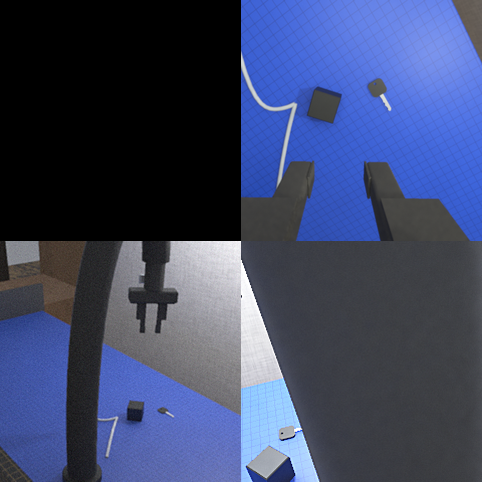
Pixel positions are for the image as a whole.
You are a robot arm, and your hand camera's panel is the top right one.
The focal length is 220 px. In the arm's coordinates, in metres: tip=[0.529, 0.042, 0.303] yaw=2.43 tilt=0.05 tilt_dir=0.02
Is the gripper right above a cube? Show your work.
Cube: at (324, 104)
Spot straight below the gripper: (345, 95)
Gap right in the picture ~ -0.031 m
Gap up in the picture ~ -0.007 m
Picture right, in the arm's axes = (cos(yaw), sin(yaw)) = (cos(2.43), sin(2.43)) = (-0.757, 0.653)
Picture up, in the arm's axes = (-sin(yaw), cos(yaw)) = (-0.653, -0.757)
Move = gap right * picture right + gap up * picture up = -0.031 * (-0.757, 0.653) + (-0.007) * (-0.653, -0.757) = (0.028, -0.015) m
Goal = tip + move = (0.529, 0.042) + (0.028, -0.015) = (0.557, 0.027) m
Length of the move = sqrt(0.028**2 + (-0.015)**2) = 0.032 m
Lined up (within 0.02 m)? 0.032 >= 0.02, so no
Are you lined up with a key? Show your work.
Key: at (378, 90)
Spot straight below the gripper: (345, 95)
Gap right in the picture ~ 0.052 m
Gap up in the picture ~ 0.010 m
Picture right, in the arm's axes = (cos(yaw), sin(yaw)) = (cos(2.43), sin(2.43)) = (-0.757, 0.653)
Picture up, in the arm's axes = (-sin(yaw), cos(yaw)) = (-0.653, -0.757)
Move = gap right * picture right + gap up * picture up = 0.052 * (-0.757, 0.653) + 0.010 * (-0.653, -0.757) = (-0.046, 0.026) m
Goal = tip + move = (0.529, 0.042) + (-0.046, 0.026) = (0.483, 0.068) m
Length of the move = sqrt((-0.046)**2 + 0.026**2) = 0.053 m
Lined up (within 0.02 m)? 0.053 >= 0.02, so no
